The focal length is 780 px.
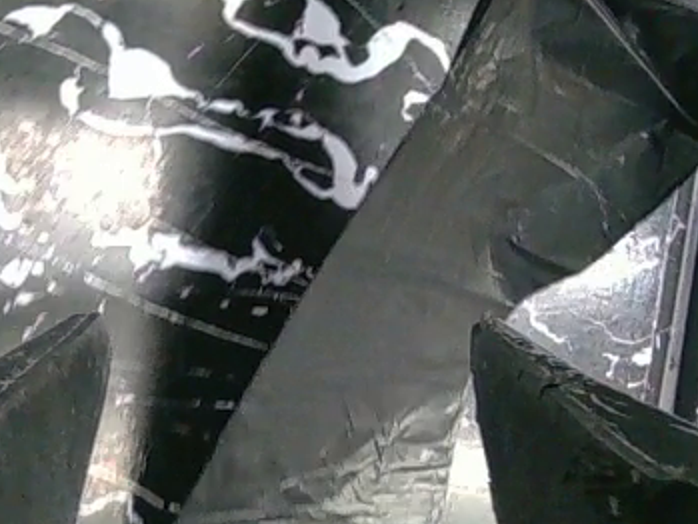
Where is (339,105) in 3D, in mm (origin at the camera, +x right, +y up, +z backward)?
(-4, 50, -248)

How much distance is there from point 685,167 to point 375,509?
0.491 feet

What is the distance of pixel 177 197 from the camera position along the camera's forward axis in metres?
0.219

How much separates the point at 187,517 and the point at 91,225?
9.2cm

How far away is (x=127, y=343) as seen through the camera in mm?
215

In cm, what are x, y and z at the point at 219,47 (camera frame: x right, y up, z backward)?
(-3.8, 6.2, -22.2)

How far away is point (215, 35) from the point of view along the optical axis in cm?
22.1

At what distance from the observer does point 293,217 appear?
0.796 ft

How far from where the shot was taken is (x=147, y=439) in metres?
0.221

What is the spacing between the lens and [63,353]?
4.88 inches

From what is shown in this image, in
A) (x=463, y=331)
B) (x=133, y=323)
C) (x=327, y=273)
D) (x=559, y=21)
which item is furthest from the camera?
(x=463, y=331)

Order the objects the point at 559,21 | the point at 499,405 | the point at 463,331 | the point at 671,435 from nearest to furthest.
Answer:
the point at 671,435, the point at 499,405, the point at 559,21, the point at 463,331

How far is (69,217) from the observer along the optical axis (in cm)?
20.2

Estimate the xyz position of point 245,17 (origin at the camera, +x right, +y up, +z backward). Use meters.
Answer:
(-0.031, 0.072, -0.226)

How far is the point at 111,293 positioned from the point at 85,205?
2.5 centimetres

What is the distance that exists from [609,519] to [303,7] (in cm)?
18.8

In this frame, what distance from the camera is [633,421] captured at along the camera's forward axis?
98 millimetres

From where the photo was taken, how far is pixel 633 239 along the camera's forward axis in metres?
0.343

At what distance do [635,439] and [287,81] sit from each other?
171mm

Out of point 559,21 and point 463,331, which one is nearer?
point 559,21

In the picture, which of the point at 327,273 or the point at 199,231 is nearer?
the point at 199,231

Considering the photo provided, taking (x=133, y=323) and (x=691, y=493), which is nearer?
(x=691, y=493)

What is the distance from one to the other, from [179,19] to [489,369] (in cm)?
13.6
